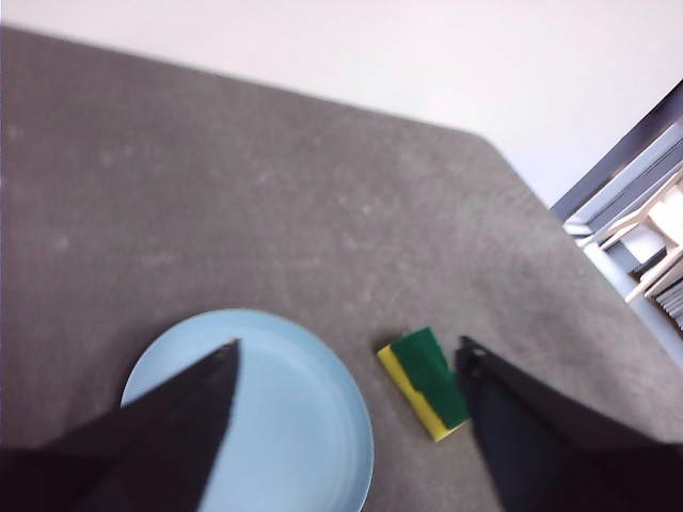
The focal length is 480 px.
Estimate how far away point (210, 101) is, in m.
0.666
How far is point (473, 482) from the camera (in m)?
0.468
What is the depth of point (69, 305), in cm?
37.8
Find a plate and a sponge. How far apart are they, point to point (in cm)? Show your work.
Plate: at (280, 417), depth: about 40.2 cm
Sponge: at (426, 382), depth: about 48.8 cm
Gap in the image plane: about 13.5 cm
Depth gap = 48.8 - 40.2 = 8.6 cm
Distance = sqrt(gap in the image plane^2 + depth gap^2) = sqrt(13.5^2 + 8.6^2) = 16.0 cm
